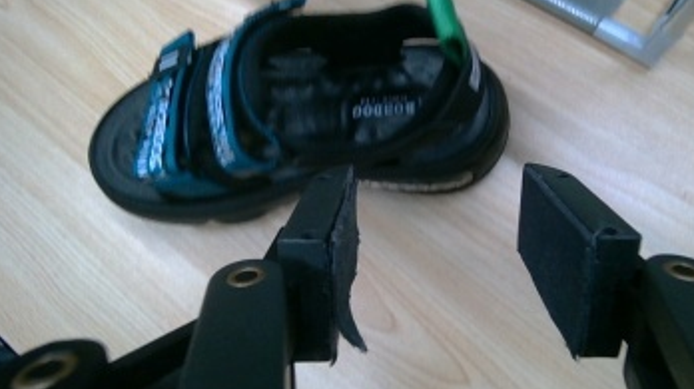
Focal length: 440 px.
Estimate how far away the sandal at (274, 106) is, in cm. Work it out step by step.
Actual span ≈ 18.7 cm
Edges: (94, 132), (495, 76)
Span in the image = √((495 − 94)² + (132 − 76)²) = 405 px
Depth = focal length × actual span ÷ span in the image = 440 × 18.7 ÷ 405 = 20.3 cm
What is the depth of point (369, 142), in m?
0.16
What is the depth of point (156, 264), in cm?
21.6
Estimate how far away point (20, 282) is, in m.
0.22
